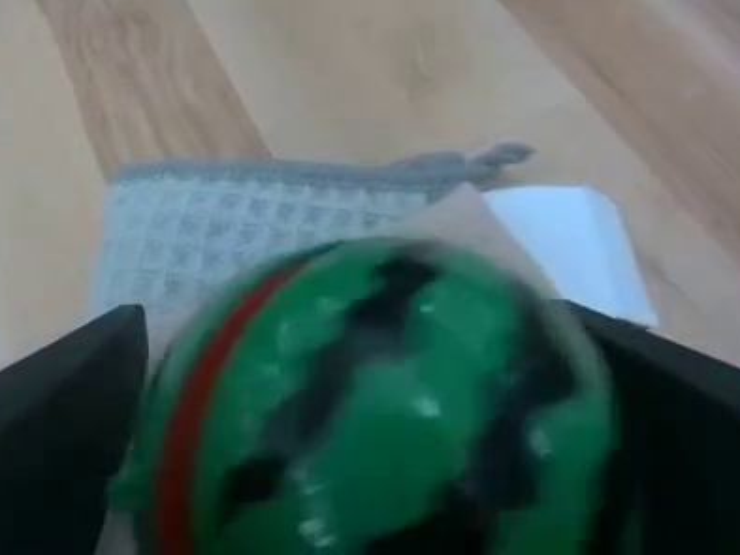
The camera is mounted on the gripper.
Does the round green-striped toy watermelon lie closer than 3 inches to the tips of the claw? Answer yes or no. yes
